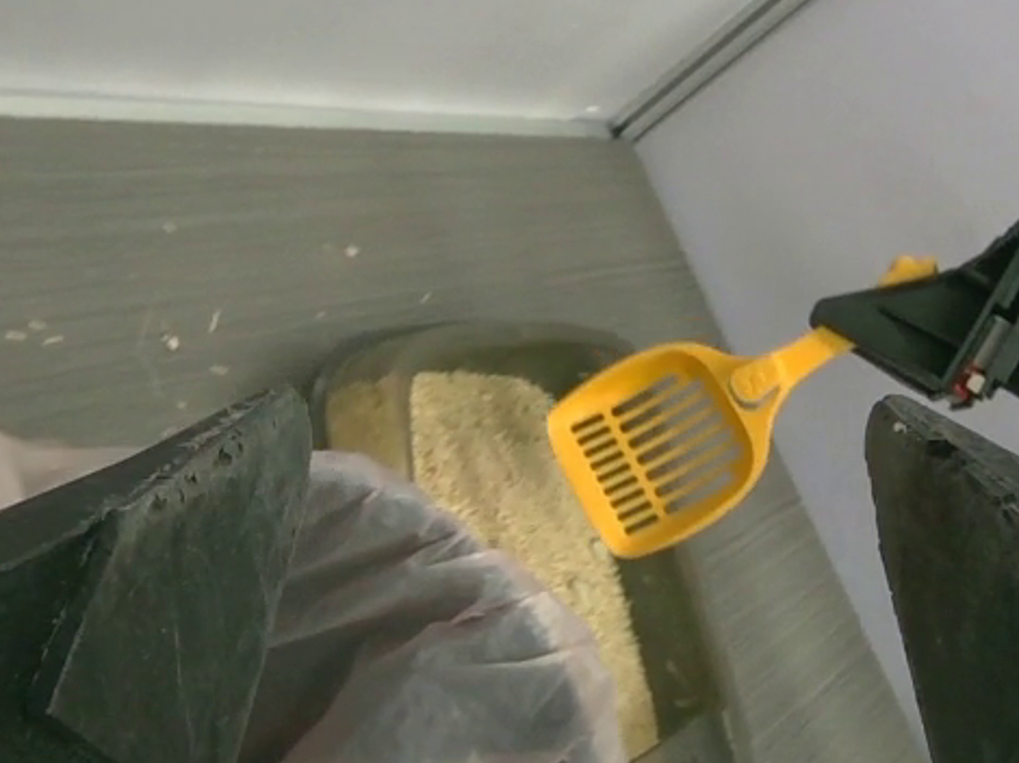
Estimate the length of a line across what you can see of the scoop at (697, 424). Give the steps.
True size ≈ 17.3 cm
Edge pixels: (576, 492), (847, 341)
Apparent size = √((847 − 576)² + (492 − 341)²) = 310 px
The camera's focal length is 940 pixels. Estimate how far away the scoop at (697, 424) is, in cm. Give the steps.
Distance = focal length × true size / apparent size = 940 × 17.3 / 310 = 52.5 cm
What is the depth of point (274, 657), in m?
0.337
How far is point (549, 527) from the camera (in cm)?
64.7
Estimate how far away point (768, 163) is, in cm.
92.8
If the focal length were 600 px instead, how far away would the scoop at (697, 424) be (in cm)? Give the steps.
Distance = focal length × true size / apparent size = 600 × 17.3 / 310 = 33.5 cm
